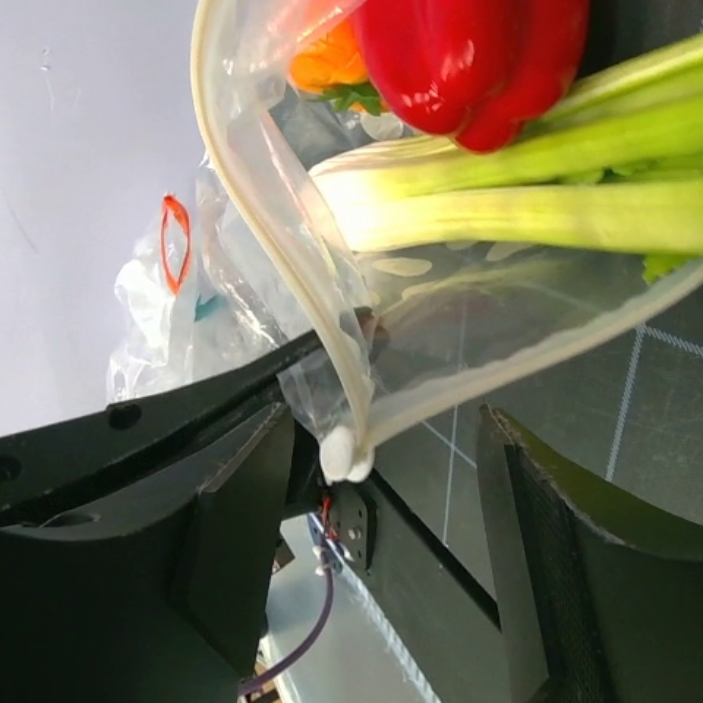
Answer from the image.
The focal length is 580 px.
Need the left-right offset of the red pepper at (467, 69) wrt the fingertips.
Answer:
right 2.3 cm
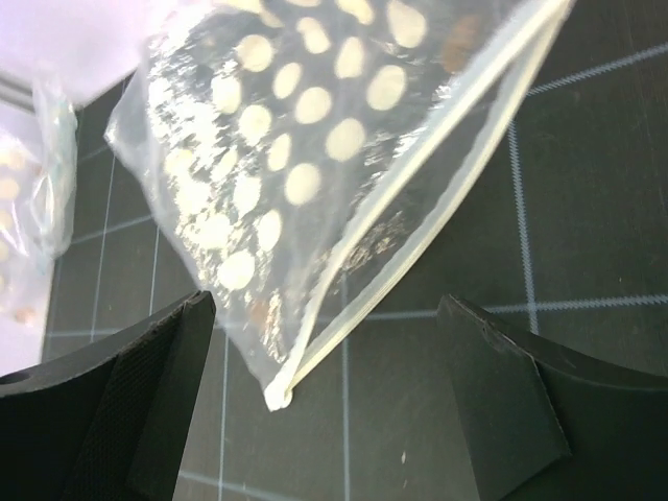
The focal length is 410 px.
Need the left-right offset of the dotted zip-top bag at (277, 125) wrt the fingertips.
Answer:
left 3.8 cm
